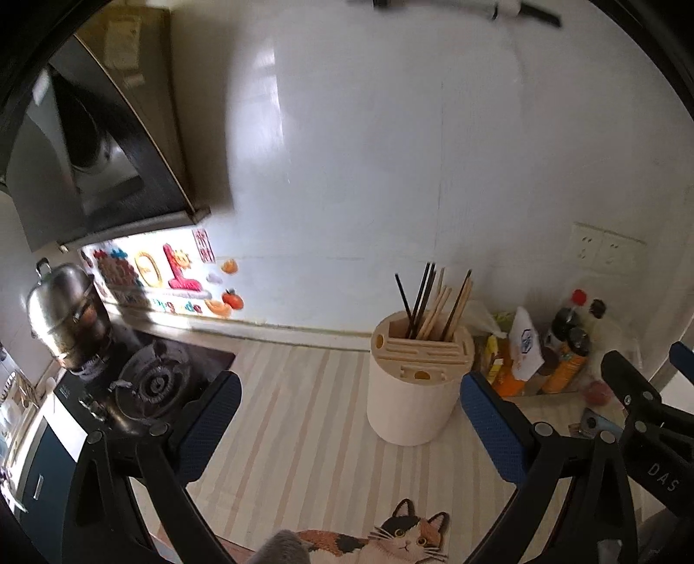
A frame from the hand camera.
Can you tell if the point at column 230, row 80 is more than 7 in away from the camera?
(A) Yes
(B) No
A
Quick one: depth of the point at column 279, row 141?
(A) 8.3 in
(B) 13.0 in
B
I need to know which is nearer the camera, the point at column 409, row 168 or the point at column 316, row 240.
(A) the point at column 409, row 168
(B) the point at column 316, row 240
A
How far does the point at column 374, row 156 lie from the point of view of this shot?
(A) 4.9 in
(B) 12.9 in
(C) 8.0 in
B
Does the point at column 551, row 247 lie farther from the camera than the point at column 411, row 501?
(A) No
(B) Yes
B
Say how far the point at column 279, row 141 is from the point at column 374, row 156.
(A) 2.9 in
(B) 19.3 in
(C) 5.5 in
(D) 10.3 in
C
